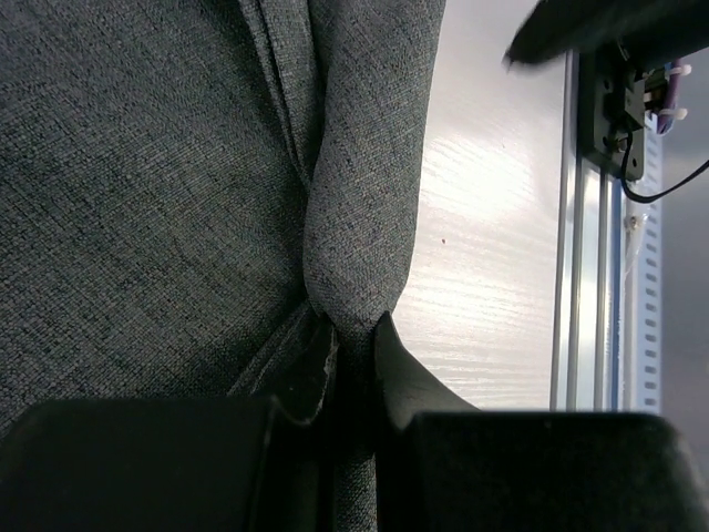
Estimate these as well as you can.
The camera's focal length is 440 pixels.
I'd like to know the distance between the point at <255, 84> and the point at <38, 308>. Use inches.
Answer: Roughly 3.7 inches in a straight line.
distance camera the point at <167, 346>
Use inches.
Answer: 4.9 inches.
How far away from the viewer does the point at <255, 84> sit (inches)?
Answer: Looks like 5.8 inches.
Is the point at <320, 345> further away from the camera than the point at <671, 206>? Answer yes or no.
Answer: No.
